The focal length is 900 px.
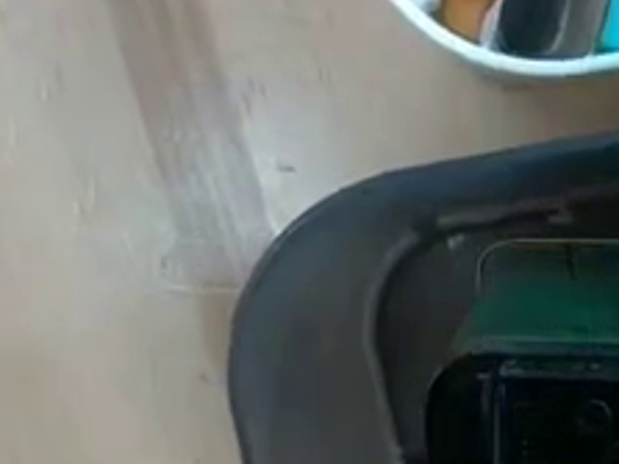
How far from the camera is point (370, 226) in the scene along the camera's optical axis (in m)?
0.186

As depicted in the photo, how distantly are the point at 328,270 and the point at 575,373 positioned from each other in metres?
0.117

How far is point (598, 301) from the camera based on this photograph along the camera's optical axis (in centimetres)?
9.1

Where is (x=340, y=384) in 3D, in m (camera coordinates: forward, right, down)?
(0.188, 0.007, 0.031)

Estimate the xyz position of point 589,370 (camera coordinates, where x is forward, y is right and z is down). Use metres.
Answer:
(0.072, 0.023, 0.011)

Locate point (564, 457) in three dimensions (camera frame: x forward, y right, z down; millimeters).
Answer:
(72, 21, 19)

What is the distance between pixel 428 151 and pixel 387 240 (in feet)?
0.066

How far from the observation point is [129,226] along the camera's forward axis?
198mm

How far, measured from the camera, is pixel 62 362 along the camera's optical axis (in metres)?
0.200

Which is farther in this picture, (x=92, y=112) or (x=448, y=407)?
(x=92, y=112)

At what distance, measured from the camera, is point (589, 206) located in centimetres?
18.0

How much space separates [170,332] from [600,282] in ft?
0.375

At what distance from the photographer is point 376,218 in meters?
0.186

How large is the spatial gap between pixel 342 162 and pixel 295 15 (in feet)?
0.100

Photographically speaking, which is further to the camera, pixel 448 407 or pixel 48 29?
pixel 48 29

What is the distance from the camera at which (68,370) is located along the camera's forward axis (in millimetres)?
200

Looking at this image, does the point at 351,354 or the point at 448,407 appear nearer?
the point at 448,407

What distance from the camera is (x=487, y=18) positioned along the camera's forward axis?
0.591 ft

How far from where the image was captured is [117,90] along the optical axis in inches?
7.77

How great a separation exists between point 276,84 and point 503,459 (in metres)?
0.131
